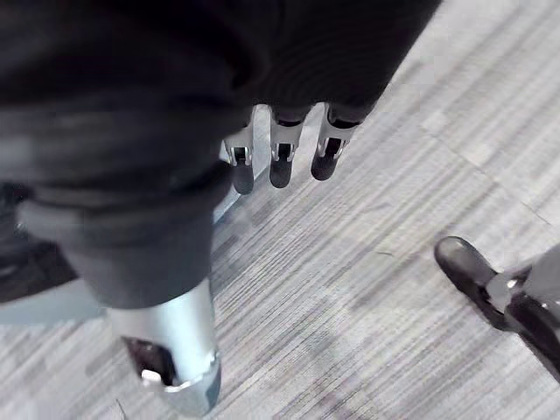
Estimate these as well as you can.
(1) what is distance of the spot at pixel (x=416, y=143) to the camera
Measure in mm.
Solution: 541 millimeters
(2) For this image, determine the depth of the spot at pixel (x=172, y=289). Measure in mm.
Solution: 64 millimeters
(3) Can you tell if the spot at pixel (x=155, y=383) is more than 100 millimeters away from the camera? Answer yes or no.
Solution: No
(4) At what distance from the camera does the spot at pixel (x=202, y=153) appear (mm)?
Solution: 50 millimeters
